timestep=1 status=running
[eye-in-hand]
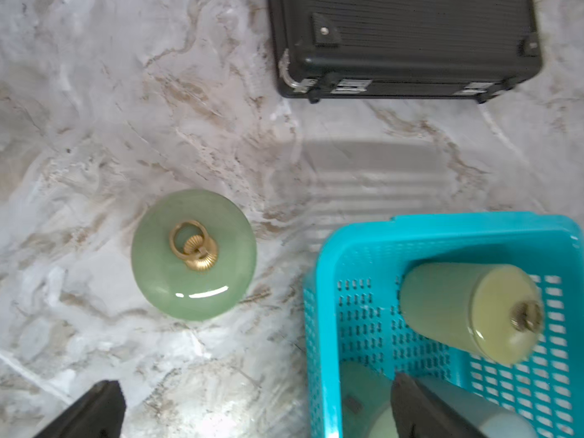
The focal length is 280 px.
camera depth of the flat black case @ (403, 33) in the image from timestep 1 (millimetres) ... 281
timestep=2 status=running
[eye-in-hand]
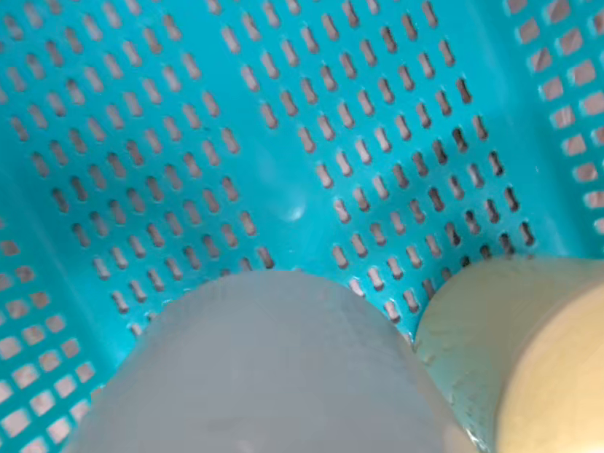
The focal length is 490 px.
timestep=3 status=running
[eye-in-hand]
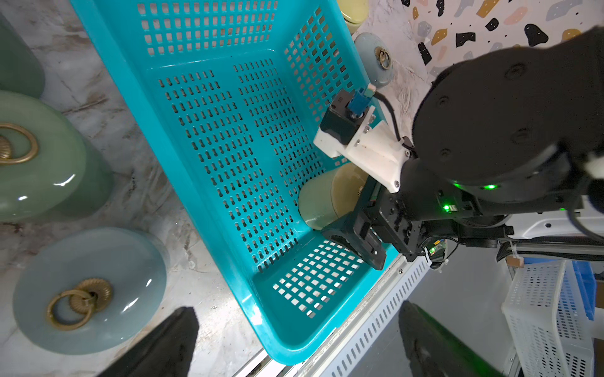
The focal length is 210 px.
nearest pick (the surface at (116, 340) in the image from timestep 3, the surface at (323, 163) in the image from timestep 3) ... surface at (116, 340) in the image from timestep 3
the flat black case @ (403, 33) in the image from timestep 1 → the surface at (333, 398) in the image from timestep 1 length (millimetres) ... 294
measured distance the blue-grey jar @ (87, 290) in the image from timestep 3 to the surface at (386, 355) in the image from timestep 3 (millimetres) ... 428
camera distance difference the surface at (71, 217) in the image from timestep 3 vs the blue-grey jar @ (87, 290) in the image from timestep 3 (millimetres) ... 53
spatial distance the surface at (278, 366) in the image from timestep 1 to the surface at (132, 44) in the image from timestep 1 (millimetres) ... 315
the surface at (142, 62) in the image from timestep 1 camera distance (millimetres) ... 248
